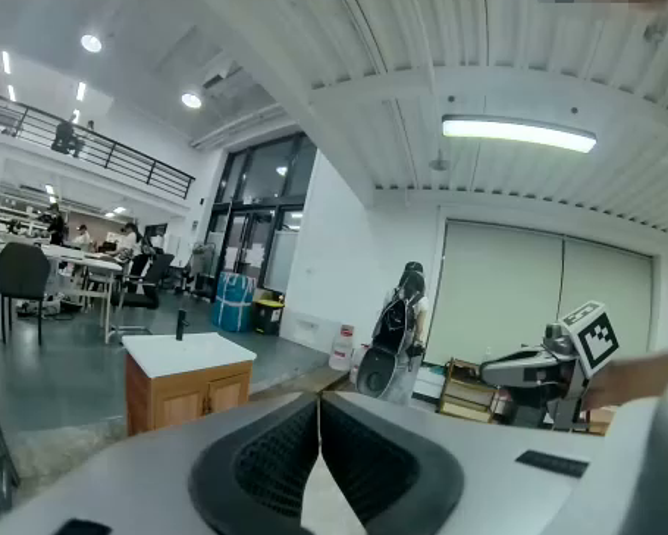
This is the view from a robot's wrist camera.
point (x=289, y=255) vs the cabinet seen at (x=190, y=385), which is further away Point (x=289, y=255)
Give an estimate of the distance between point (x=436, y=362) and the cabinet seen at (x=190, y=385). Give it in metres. About 2.919 metres
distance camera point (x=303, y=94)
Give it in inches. About 62.7 inches
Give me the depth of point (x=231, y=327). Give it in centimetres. About 307.1 centimetres
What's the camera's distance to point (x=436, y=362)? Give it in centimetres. About 273.2 centimetres
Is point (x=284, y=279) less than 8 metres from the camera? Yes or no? Yes
